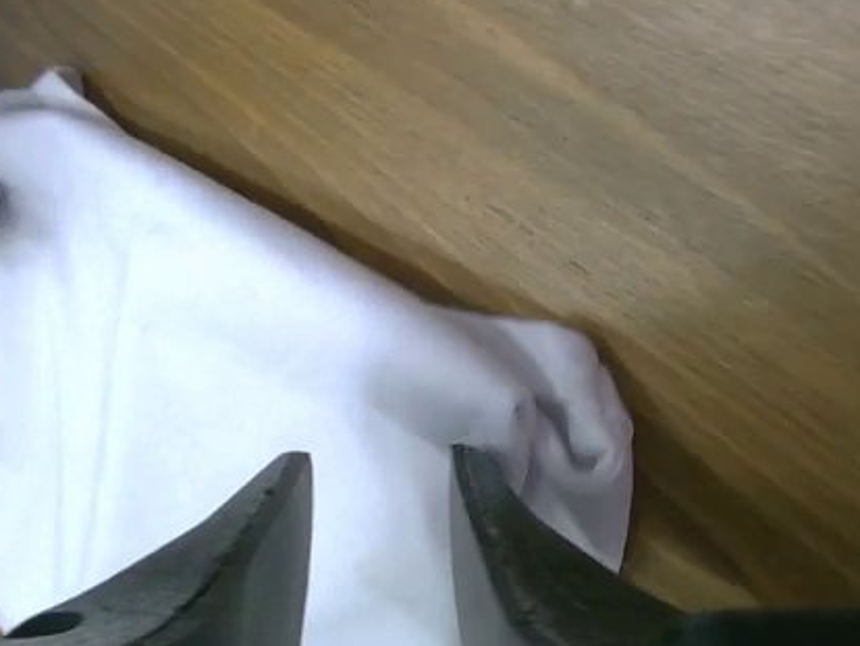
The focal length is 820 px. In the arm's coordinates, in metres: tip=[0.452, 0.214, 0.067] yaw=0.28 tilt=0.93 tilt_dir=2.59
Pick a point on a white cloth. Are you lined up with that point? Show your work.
White cloth: pixel (175, 337)
Going straight down, the gripper lands at: (438, 441)
Error right in the image ≈ -0.082 m
Error up in the image ≈ 0.010 m
Image right, in the arm's axes = (cos(yaw), sin(yaw)) = (cos(0.28), sin(0.28)) = (0.961, 0.276)
Image up, in the arm's axes = (-sin(yaw), cos(yaw)) = (-0.276, 0.961)
Move = error right * image right + error up * image up = -0.082 * (0.961, 0.276) + 0.010 * (-0.276, 0.961) = (-0.082, -0.013) m
New position = tip + move = (0.452, 0.214) + (-0.082, -0.013) = (0.370, 0.201) m
Distance to move = sqrt((-0.082)^2 + (-0.013)^2) = 0.083 m
Lined up (within 0.02 m)? 0.083 >= 0.02, so no
